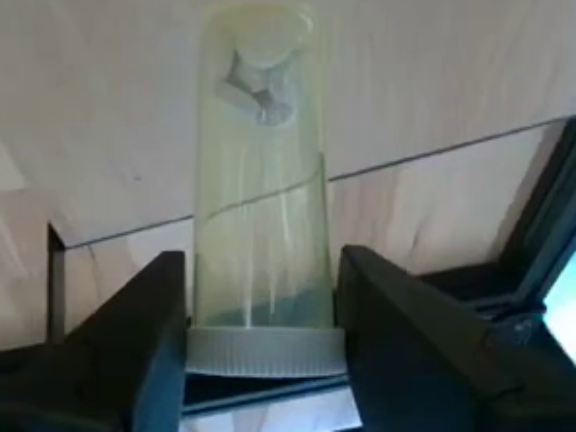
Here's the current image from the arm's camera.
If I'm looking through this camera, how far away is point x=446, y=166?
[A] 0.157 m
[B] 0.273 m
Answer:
B
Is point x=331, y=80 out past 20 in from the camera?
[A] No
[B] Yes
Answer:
A
